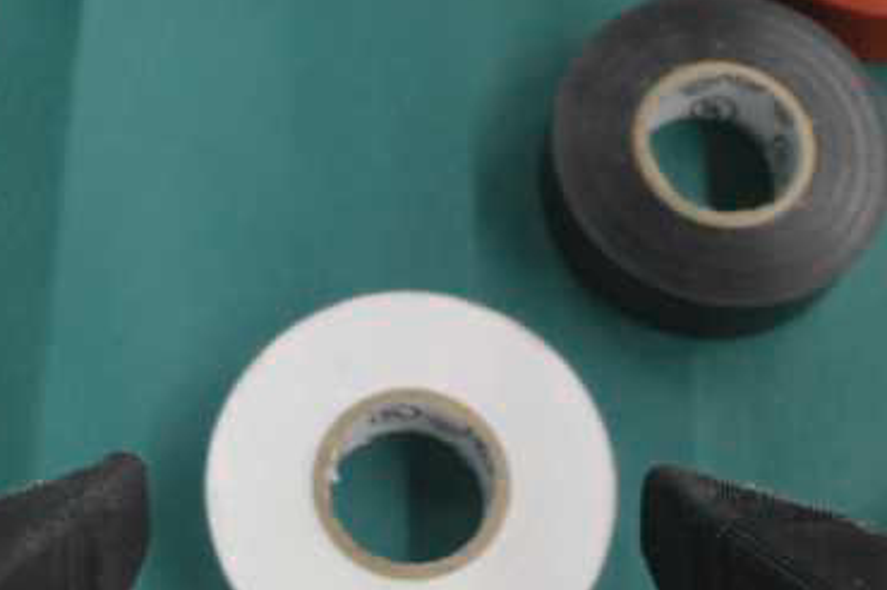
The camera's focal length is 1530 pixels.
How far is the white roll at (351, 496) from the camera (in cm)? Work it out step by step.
Actual size ~ 7.4 cm
Edge pixels: (207, 496), (614, 496)
Apparent size = 614 - 207 = 407 px
Distance = focal length * actual size / apparent size = 1530 * 7.4 / 407 = 27.8 cm
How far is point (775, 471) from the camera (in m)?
0.303
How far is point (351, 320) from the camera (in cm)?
28.7
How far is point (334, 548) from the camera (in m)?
0.274
